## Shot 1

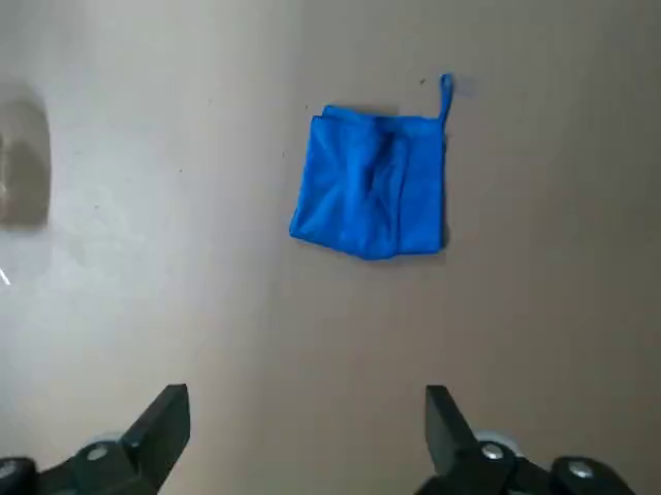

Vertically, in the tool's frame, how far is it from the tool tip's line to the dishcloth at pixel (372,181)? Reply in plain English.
Should be 3.7 inches up.

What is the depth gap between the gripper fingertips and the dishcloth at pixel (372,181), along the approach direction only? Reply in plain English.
Approx. 10.8 inches.

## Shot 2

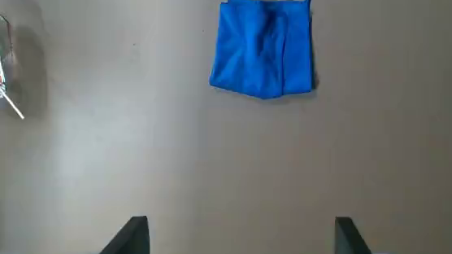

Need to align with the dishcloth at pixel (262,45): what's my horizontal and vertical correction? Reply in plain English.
Needs 0.3 inches to the right and 4.5 inches up to point at the dishcloth at pixel (262,45).

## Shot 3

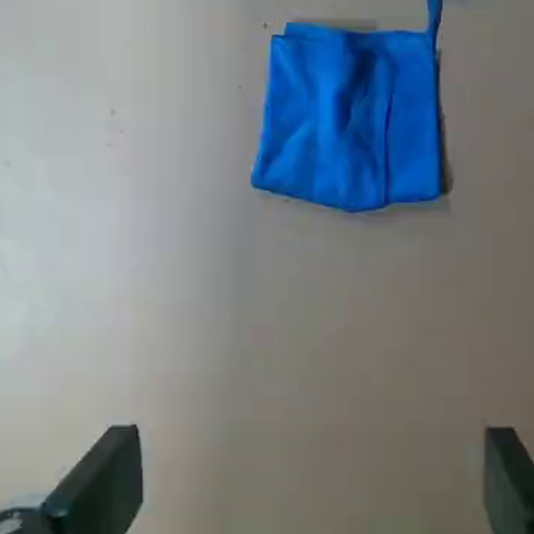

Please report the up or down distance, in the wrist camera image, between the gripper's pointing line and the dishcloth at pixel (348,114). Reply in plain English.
Approximately 4.4 inches up.

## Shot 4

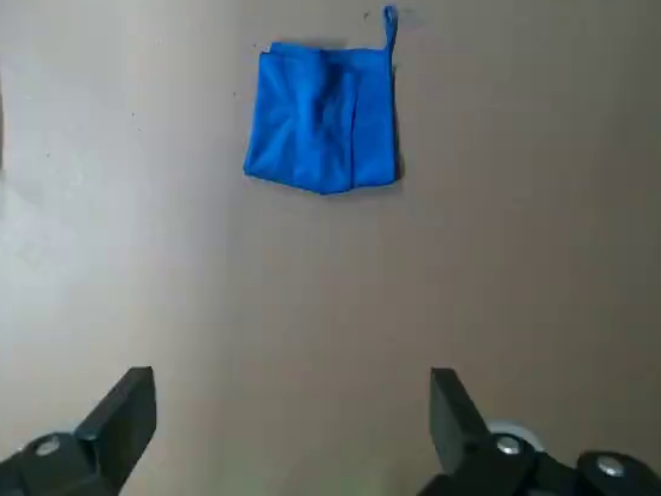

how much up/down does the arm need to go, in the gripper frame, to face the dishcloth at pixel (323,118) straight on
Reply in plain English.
Just 4.4 inches up.

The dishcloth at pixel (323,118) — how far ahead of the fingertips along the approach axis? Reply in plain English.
Approx. 13.9 inches.

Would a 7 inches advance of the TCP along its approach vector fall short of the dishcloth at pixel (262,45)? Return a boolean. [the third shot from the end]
True

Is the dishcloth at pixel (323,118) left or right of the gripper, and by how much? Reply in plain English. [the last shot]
About 0.3 inches to the right.

